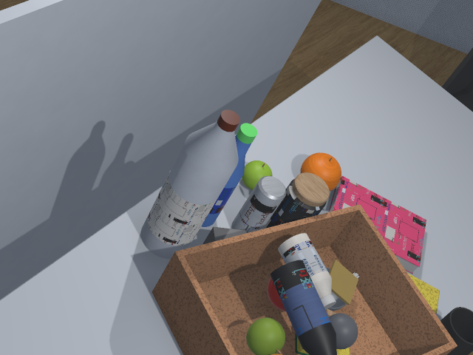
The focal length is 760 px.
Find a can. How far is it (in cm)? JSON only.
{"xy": [260, 205], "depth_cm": 131.1}
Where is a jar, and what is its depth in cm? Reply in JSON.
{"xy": [301, 200], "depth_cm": 131.4}
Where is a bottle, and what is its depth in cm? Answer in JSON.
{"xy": [312, 264], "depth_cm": 123.0}
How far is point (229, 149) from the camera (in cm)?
112.8
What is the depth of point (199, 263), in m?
1.214
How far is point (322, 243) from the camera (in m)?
1.428
